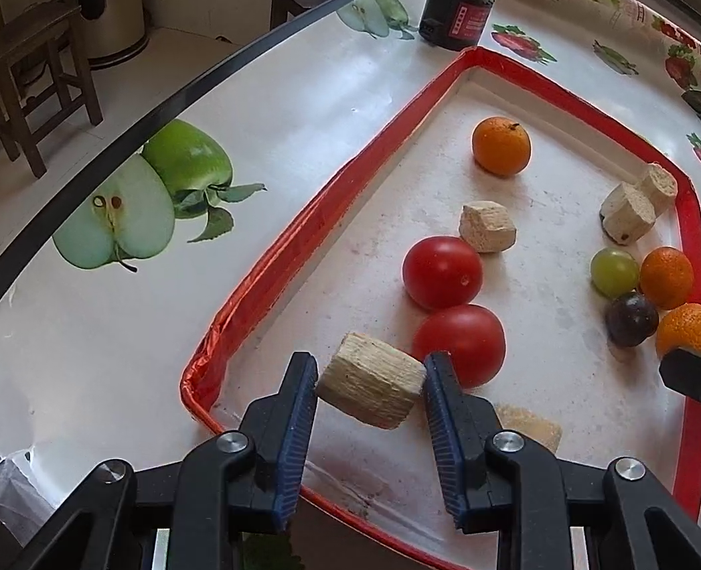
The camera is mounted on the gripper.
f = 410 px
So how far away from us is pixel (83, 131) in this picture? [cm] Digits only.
119.9
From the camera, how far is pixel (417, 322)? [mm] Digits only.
168
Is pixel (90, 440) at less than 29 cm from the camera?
Yep.
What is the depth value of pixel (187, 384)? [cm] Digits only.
11.0
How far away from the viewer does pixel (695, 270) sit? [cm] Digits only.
19.2
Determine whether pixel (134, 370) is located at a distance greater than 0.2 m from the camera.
Nope.
